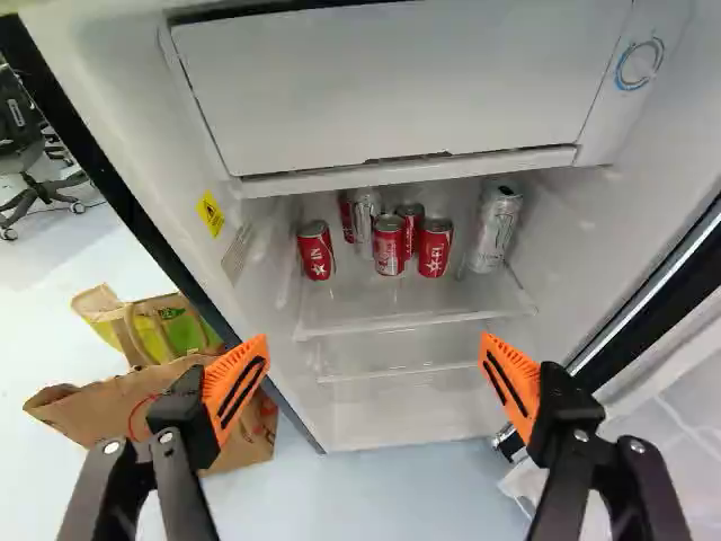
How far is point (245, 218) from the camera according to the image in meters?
0.291

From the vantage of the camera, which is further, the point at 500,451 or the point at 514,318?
the point at 500,451

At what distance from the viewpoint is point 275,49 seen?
0.184 meters

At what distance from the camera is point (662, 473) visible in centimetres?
8.9

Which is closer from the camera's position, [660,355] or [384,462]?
[660,355]

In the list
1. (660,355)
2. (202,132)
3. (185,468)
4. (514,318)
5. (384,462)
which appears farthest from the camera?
(384,462)

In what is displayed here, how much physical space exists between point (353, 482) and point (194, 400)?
2.066ft

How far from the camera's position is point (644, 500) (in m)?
0.081

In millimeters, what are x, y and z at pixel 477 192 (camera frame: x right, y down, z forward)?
(222, -188, 564)

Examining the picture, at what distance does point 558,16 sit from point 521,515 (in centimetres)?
77.6

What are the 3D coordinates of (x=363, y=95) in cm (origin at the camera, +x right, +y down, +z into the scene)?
(-0.6, -14.6, 20.9)

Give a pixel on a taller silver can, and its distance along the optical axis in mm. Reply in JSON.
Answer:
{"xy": [495, 228], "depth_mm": 424}

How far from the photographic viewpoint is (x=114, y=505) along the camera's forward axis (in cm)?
8.6

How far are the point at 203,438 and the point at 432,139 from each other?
0.264 m

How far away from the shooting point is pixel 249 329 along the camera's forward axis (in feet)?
0.928

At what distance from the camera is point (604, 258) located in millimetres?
300

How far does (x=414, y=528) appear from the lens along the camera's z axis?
0.538 metres

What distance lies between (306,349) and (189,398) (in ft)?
1.280

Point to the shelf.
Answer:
[410,307]
